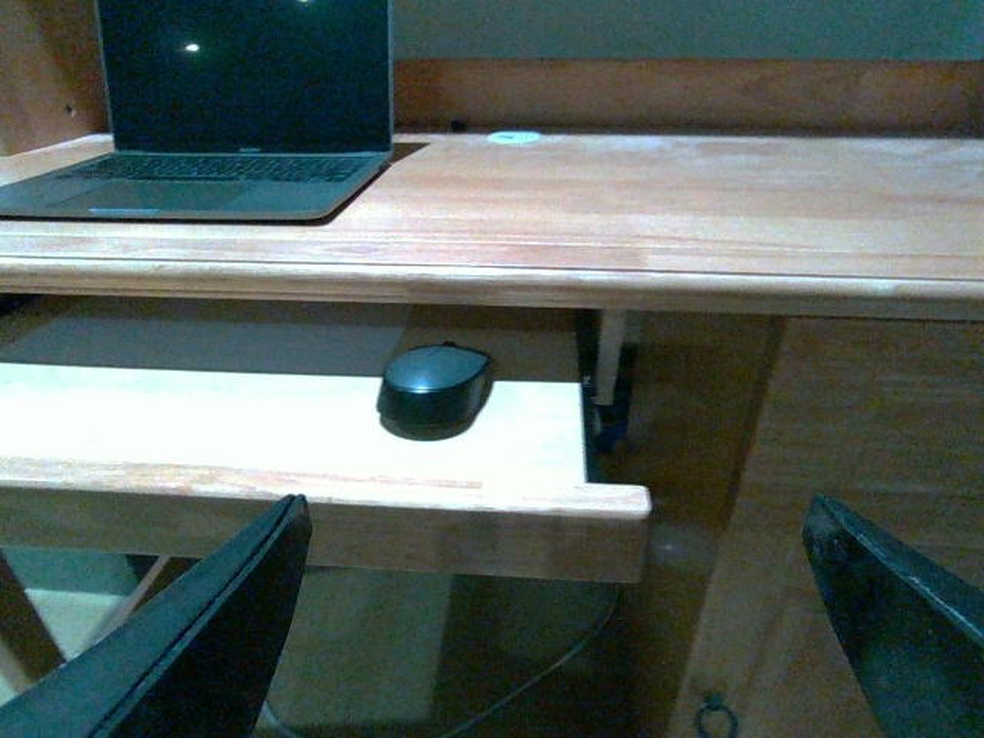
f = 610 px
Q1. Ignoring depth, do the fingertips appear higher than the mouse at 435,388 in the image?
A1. No

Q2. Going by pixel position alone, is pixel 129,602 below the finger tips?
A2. Yes

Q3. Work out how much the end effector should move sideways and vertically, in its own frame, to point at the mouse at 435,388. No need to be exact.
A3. 4 centimeters to the left; 11 centimeters down

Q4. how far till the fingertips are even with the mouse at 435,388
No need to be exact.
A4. About 22 centimeters

